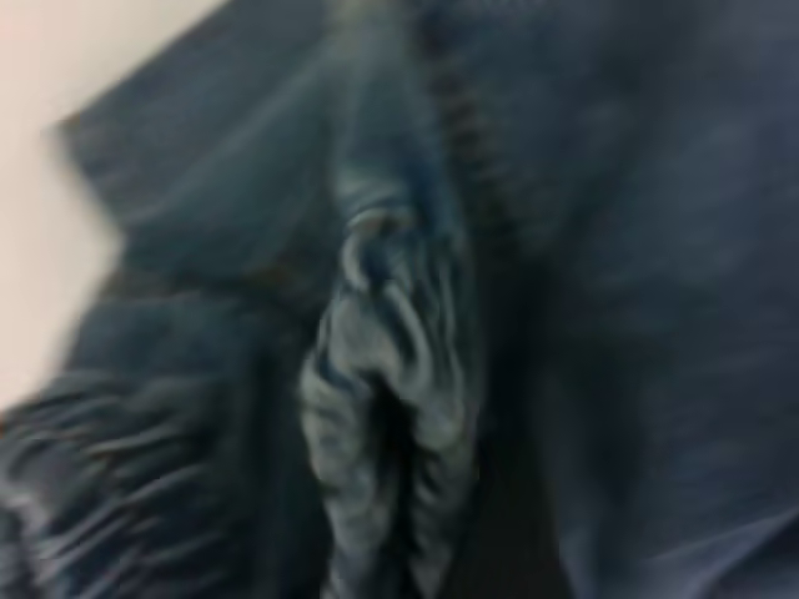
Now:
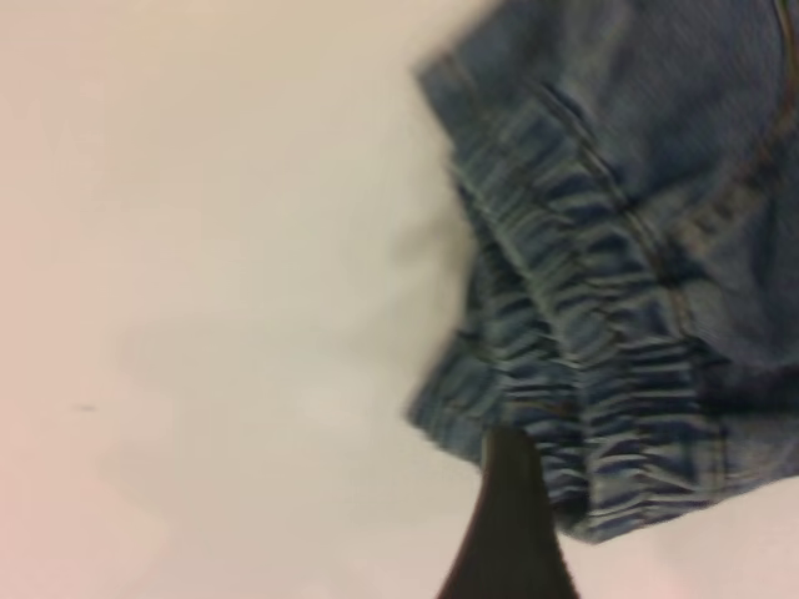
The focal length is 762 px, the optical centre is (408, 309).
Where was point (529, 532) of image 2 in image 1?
on the gripper
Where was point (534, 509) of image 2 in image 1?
on the gripper
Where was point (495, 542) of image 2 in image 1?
on the gripper
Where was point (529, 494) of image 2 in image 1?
on the gripper
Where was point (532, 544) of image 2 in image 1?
on the gripper
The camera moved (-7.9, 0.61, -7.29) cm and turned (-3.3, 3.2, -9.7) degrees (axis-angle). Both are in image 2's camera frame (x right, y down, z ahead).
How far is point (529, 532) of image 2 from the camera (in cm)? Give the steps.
Same point in image 1: it moves with the camera, so can't triangulate
Depth by eye ≈ 9.4 cm
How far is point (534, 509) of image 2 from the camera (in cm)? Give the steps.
Same point in image 1: it moves with the camera, so can't triangulate
Depth by eye ≈ 10.0 cm
